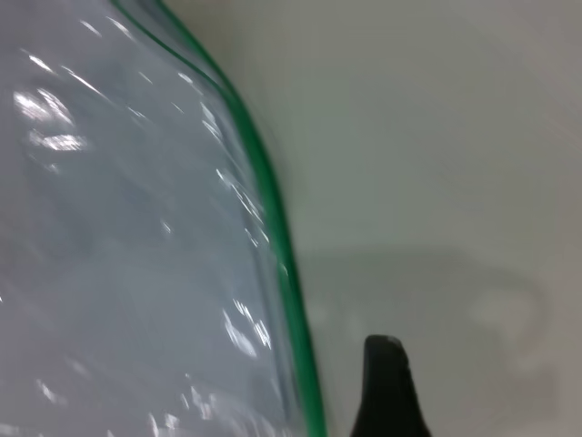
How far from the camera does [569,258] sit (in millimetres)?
293

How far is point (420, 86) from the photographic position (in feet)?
0.992

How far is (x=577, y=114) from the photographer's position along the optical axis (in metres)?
0.302

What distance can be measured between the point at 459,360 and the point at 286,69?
0.178 metres

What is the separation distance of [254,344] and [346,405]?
56mm

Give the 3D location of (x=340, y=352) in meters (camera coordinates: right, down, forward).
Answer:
(0.028, 0.067, 0.286)

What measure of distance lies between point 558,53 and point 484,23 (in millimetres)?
44

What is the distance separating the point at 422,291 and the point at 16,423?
0.217 metres

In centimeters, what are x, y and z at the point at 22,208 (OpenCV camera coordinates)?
(-13.8, -0.8, 29.2)

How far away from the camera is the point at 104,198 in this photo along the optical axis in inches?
11.52

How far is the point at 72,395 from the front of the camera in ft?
0.924

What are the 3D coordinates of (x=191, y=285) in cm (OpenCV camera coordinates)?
(-4.9, 3.2, 28.8)

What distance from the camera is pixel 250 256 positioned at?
0.952 ft

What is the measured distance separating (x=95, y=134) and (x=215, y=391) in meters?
0.148

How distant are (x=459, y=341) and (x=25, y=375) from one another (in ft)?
0.730

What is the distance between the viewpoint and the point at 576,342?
0.288 m

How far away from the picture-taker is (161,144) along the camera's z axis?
0.964 ft

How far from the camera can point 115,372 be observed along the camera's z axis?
283 millimetres
